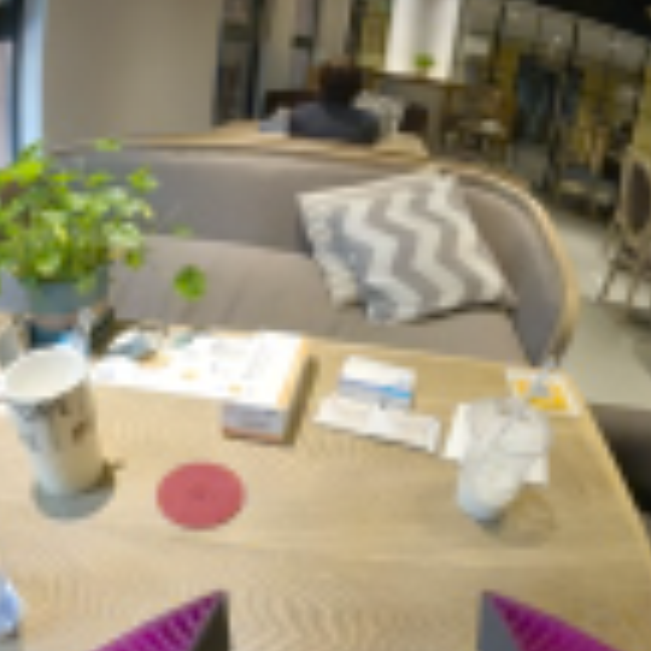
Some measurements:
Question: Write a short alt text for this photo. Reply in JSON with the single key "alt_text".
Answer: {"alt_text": "A wooden table with cups, a red round mat, boxes and a leafy plant, in front of a grey sofa in a café-like room."}

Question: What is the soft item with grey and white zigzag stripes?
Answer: A cushion

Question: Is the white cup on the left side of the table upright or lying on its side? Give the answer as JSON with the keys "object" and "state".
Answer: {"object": "white cup on the left", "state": "upright"}

Question: The point at (316, 635) or the pale cup at (63, 430), which one's closer? Use a full sentence.
Answer: The pale cup at (63, 430) and the point at (316, 635) differ in depth, and the closer of them is the point at (316, 635).

